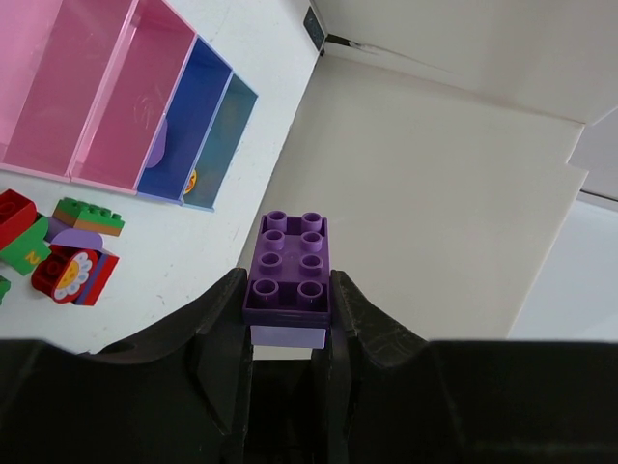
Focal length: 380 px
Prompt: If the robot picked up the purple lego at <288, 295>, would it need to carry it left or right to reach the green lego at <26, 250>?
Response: left

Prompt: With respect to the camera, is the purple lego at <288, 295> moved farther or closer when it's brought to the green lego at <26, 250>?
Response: farther

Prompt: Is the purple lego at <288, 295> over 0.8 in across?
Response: Yes.

